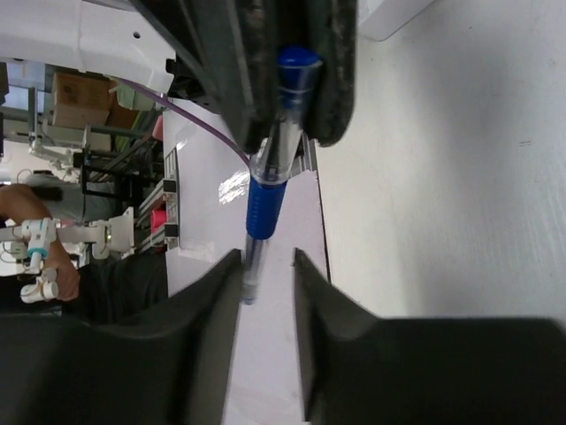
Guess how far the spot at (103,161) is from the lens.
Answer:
about 2.72 meters
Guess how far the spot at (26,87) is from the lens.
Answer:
about 3.68 meters
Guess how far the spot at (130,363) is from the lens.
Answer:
about 0.05 meters
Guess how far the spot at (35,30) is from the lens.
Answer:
about 0.29 meters
